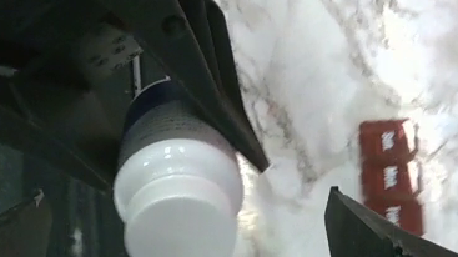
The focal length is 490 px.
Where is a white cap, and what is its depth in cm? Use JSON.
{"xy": [180, 217], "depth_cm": 16.5}
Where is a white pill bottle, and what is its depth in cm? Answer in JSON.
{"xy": [180, 192], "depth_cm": 16.3}
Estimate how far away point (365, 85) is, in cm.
38.7
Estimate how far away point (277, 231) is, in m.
0.384
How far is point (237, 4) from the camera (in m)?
0.443
